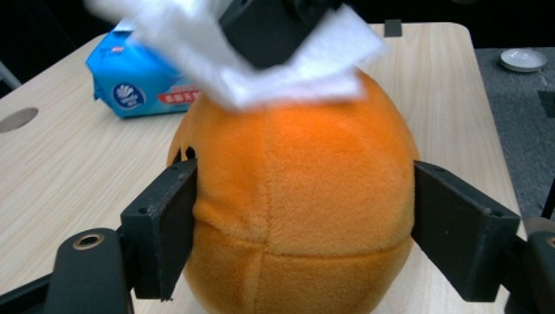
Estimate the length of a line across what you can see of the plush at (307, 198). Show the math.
Real size ≈ 6.2 cm
Edges: (194, 214), (412, 185)
Size in the image = sqrt((412 - 194)^2 + (214 - 185)^2) = 220 px
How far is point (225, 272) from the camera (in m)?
0.076
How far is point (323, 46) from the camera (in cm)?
8.5
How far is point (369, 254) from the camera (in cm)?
7.2
